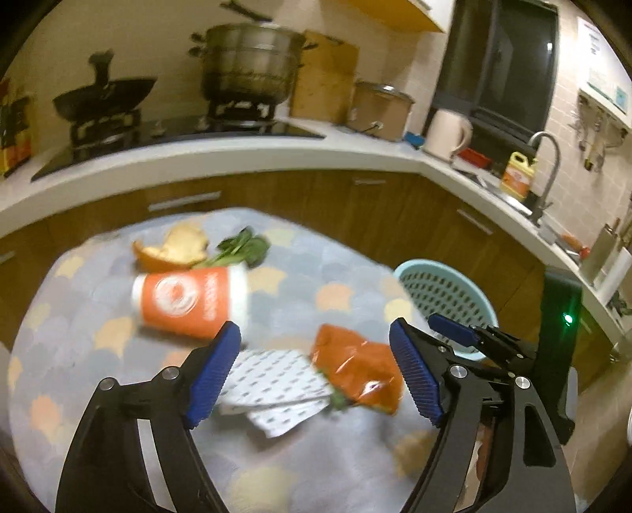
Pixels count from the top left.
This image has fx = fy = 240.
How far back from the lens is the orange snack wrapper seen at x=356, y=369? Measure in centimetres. 22.0 centimetres
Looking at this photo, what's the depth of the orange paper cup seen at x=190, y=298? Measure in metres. 0.198 metres
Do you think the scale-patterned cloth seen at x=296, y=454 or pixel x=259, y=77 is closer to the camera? the scale-patterned cloth seen at x=296, y=454
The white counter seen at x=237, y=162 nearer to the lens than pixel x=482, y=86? yes
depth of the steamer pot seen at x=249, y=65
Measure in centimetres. 45.6 centimetres
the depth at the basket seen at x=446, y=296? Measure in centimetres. 55.0 centimetres
